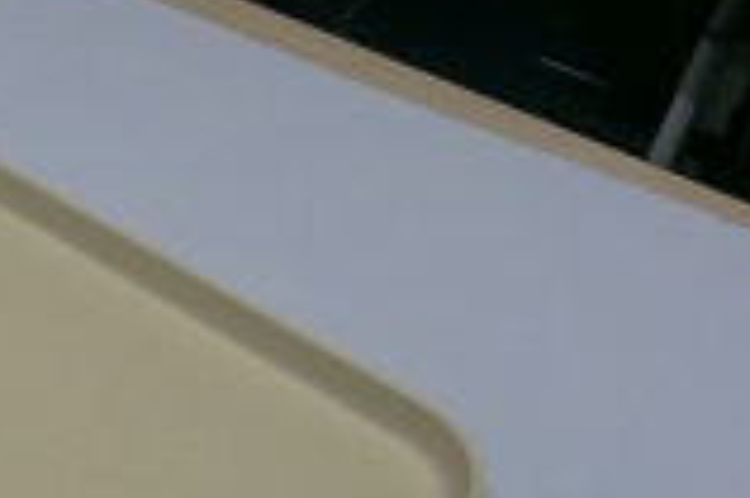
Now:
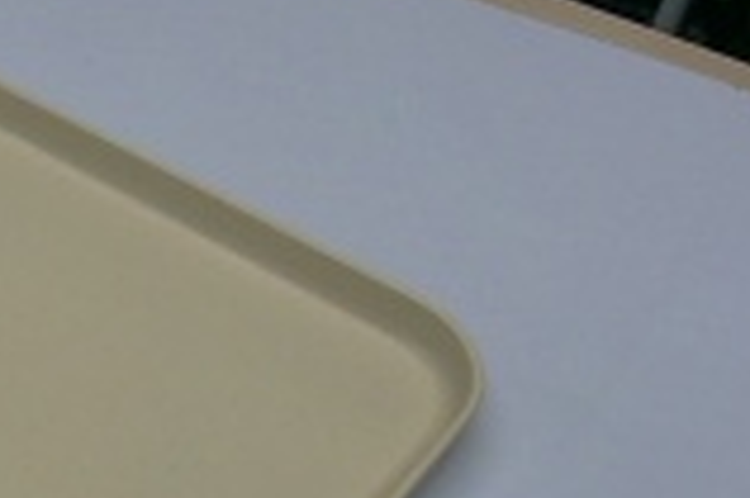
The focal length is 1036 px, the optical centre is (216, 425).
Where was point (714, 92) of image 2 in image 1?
[703, 224]
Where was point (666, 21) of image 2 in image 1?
[661, 155]
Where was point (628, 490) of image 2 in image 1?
out of view
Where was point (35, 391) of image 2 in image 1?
[59, 472]
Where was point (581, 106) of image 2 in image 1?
[578, 232]
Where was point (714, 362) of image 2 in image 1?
[700, 476]
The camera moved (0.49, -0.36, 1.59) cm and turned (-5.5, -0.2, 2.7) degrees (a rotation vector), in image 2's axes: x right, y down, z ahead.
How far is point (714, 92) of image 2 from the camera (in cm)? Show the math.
Match in image 1: (703, 224)
Lens distortion: small
Corrected for the turn = (703, 224) rotated by (5.5, 0.2, -2.7) degrees = (707, 94)
Shift in x = 707 - 714 = -7 px, too small to triangulate
Estimated depth ≈ 42.7 cm
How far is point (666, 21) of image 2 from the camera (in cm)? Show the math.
Match in image 1: (661, 155)
Lens distortion: small
Corrected for the turn = (661, 155) rotated by (5.5, 0.2, -2.7) degrees = (663, 23)
Shift in x = 663 - 666 = -3 px, too small to triangulate
Estimated depth ≈ 156.5 cm
